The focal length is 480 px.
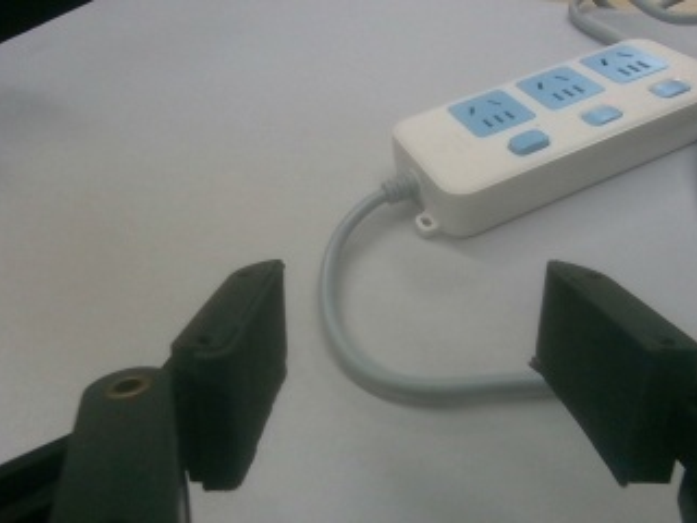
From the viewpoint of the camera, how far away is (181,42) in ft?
1.435

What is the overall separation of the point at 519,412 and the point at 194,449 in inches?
5.04

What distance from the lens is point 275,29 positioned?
0.427 meters

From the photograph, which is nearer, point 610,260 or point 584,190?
point 610,260

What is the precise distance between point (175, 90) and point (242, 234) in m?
0.189

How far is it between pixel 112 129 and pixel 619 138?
0.330 metres

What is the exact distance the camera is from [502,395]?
17.1cm

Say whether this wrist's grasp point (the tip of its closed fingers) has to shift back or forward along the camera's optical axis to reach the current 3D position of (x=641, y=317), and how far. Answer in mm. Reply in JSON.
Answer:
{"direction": "back", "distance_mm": 37}

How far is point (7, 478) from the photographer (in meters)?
0.064

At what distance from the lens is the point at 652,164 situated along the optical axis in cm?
23.5

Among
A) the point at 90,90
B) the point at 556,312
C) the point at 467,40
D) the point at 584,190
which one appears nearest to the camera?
the point at 556,312

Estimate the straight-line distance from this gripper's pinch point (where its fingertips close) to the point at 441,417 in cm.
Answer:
7.9

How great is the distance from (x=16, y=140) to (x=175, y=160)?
145 millimetres

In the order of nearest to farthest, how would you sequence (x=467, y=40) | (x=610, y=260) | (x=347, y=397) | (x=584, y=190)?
(x=347, y=397), (x=610, y=260), (x=584, y=190), (x=467, y=40)

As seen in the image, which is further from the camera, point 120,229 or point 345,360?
point 120,229

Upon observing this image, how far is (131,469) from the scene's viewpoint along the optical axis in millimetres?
53

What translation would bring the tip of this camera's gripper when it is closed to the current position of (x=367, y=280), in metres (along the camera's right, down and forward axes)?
(-0.006, 0.002, 0.107)

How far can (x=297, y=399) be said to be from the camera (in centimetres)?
18.5

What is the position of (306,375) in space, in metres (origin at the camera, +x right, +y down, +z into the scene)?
(-0.017, 0.046, 0.191)

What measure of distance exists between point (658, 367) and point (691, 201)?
0.195 metres

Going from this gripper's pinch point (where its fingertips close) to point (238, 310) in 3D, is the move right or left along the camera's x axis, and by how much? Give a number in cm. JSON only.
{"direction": "left", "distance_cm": 3.3}

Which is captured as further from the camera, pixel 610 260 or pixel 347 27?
pixel 347 27

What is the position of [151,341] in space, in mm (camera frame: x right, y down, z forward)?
(-88, 36, 217)

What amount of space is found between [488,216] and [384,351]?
3.17 inches

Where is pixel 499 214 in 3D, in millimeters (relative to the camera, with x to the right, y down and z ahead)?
(71, -22, 218)

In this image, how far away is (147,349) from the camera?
0.214m

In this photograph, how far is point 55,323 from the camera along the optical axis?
0.234 meters
